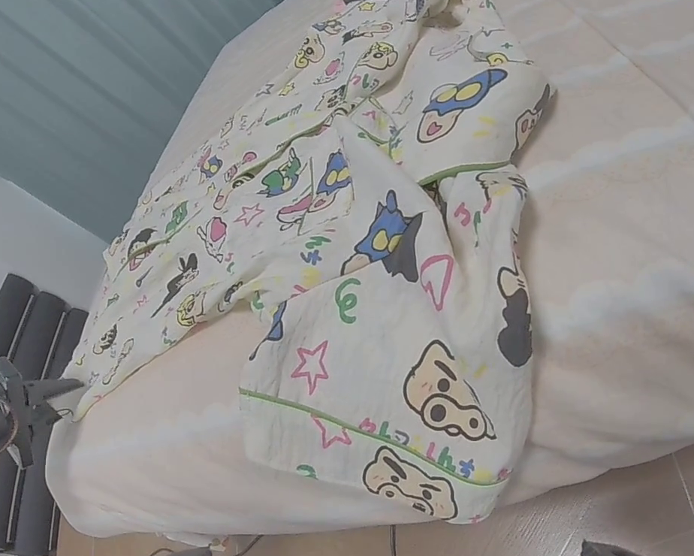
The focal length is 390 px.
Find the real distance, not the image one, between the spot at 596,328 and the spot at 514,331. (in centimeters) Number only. 4.1
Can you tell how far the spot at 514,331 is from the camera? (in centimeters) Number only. 13.1
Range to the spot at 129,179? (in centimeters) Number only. 197.7
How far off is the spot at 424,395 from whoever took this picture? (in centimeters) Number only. 16.7
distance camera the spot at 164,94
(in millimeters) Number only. 1669
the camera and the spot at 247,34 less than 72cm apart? No
